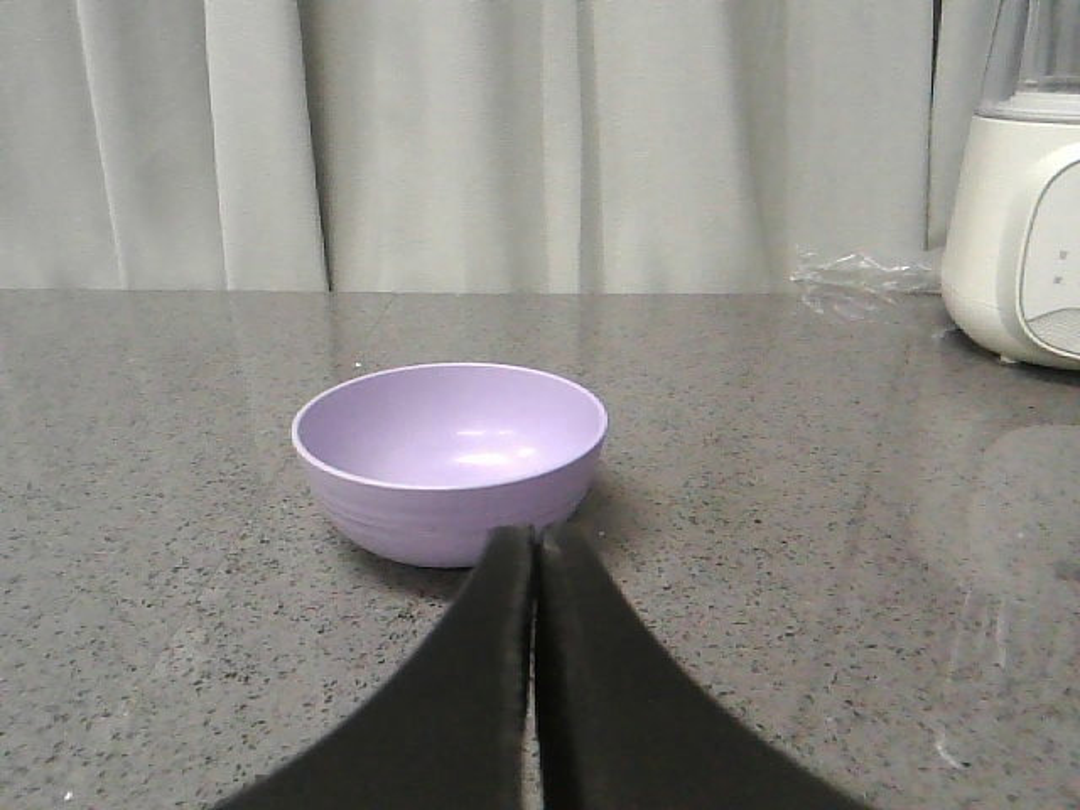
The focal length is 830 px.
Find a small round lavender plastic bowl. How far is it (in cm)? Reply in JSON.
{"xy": [426, 456], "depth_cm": 40.7}
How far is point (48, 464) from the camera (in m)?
0.448
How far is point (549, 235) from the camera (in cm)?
78.2
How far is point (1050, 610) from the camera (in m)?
0.329
